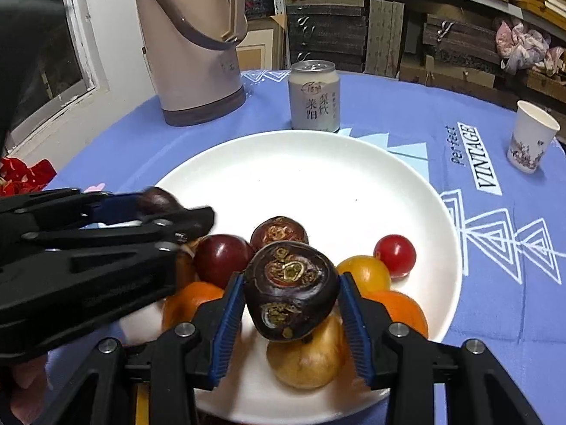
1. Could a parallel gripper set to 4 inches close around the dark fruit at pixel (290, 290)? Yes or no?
yes
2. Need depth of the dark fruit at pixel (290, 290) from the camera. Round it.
approx. 0.10 meters
